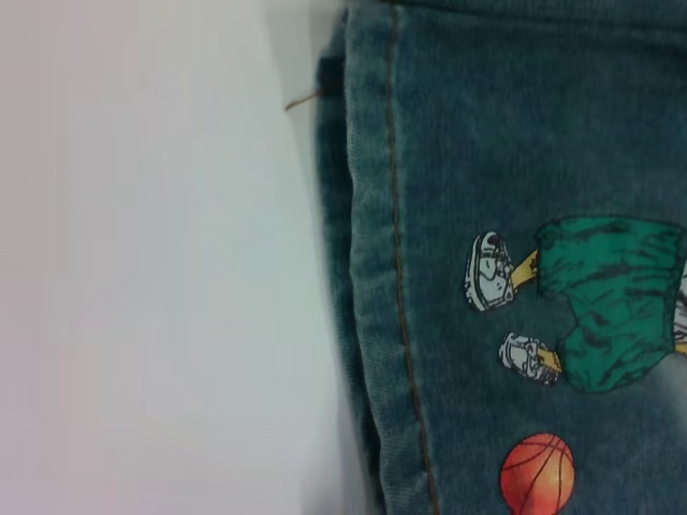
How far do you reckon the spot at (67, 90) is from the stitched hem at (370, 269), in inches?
roughly 3.7 in

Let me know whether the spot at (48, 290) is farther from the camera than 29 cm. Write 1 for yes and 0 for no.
0

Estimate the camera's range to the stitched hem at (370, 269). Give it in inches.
roughly 7.7 in

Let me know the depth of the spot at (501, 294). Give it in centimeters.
roughly 21.2 cm

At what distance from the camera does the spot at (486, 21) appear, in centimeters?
roughly 21.0 cm

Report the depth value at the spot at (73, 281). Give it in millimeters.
roughly 165 mm

